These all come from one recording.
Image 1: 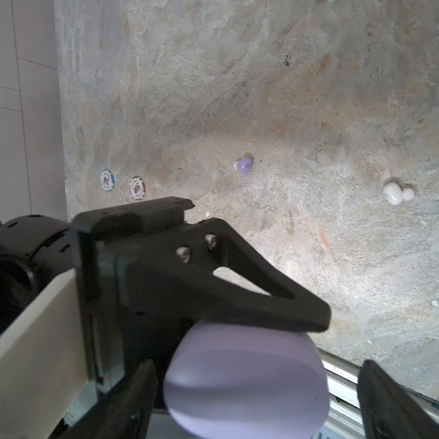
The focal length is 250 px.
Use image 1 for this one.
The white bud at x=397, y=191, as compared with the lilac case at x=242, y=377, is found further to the right in the image.
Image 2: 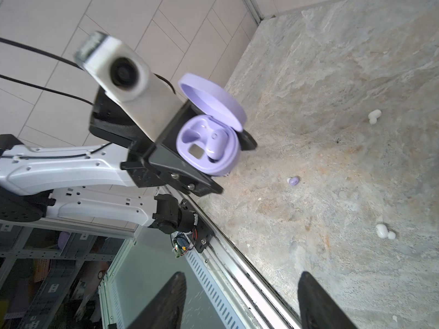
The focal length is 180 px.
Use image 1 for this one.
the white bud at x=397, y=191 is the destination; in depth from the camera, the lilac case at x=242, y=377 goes farther
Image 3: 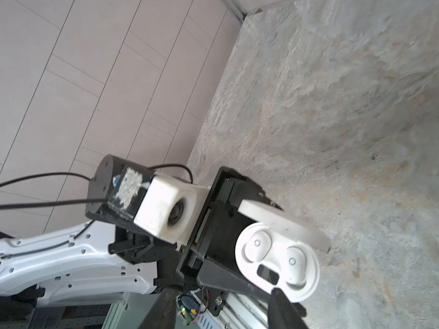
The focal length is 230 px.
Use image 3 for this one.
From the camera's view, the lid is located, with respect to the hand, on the right.
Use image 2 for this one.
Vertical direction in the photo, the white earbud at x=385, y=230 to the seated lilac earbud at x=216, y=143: up.
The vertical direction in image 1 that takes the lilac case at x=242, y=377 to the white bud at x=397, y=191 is up.
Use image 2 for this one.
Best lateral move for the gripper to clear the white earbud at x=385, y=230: left.
